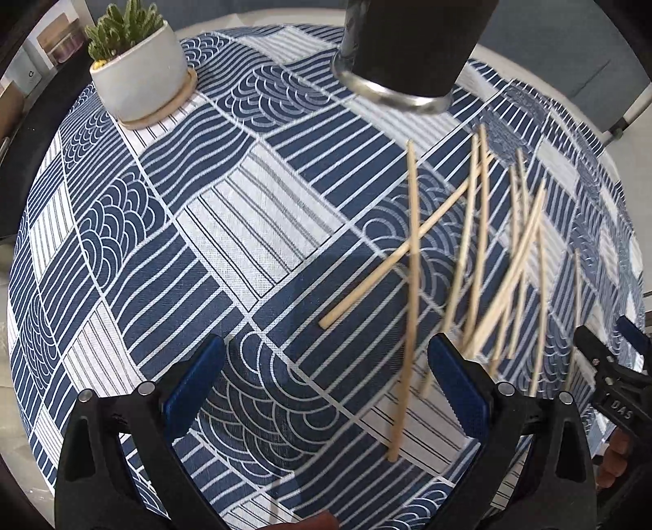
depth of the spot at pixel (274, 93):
16 cm
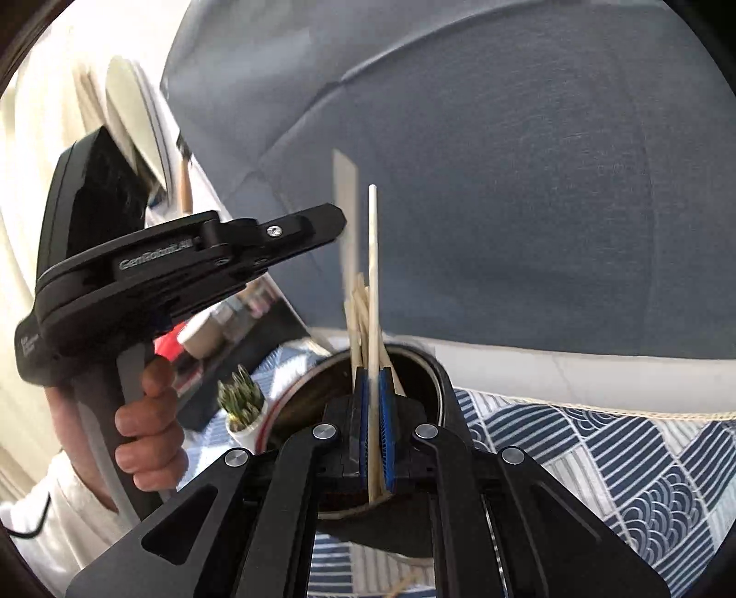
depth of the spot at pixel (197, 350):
51 cm
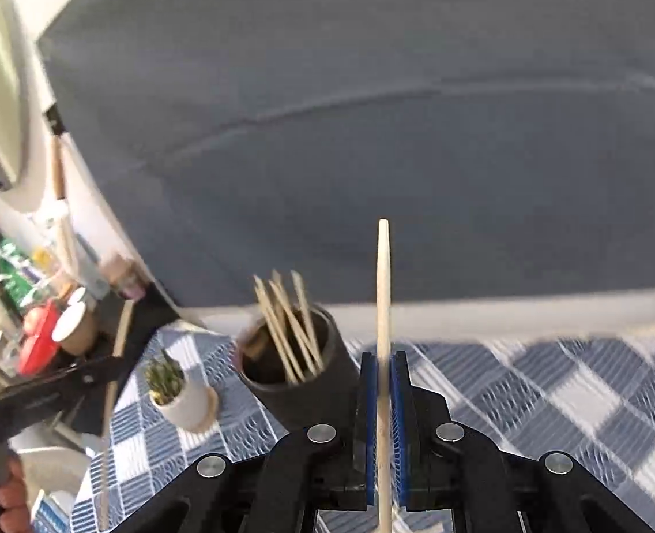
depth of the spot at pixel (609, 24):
19 cm
